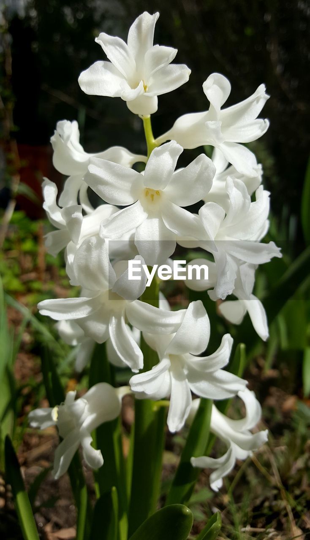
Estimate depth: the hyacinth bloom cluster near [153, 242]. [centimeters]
approx. 16.3 cm

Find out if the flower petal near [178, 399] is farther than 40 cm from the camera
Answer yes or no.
no

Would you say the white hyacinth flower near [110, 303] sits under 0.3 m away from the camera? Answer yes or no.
yes

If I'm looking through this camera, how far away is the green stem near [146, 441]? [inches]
approx. 7.6 in

